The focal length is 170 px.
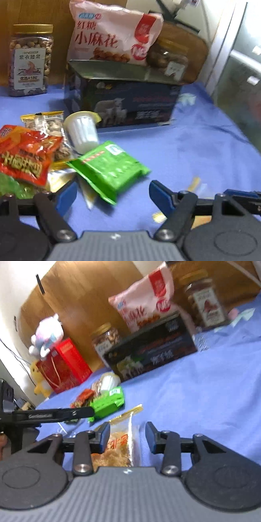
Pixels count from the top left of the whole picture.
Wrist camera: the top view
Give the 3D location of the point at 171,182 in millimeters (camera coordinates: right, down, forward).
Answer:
(56, 68, 214)

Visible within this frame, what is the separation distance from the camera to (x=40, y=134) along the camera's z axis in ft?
0.587

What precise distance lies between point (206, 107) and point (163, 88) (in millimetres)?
289

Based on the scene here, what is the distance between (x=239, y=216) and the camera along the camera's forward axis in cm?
6.5

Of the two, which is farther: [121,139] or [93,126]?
[121,139]

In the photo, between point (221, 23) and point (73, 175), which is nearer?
point (73, 175)

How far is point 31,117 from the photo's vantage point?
0.202 m

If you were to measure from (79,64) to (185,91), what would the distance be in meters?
0.408

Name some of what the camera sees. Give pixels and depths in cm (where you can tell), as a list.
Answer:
- orange-red packet [19, 154]: 14.6 cm
- white jelly cup [83, 130]: 20.2 cm
- nut jar [30, 60]: 26.9 cm
- pink bag [111, 37]: 34.1 cm
- green packet [111, 168]: 18.1 cm
- clear nut packet [47, 122]

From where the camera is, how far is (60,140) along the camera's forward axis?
185mm

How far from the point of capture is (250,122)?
0.510 meters

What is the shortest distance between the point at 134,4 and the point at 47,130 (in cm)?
41.7

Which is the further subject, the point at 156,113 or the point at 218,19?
the point at 218,19

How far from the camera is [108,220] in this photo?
0.481ft

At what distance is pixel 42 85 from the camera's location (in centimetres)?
31.8

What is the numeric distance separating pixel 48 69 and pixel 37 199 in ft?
1.026

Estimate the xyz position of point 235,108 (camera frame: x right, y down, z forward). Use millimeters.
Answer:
(405, -91, 559)

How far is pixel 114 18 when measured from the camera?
0.329 metres
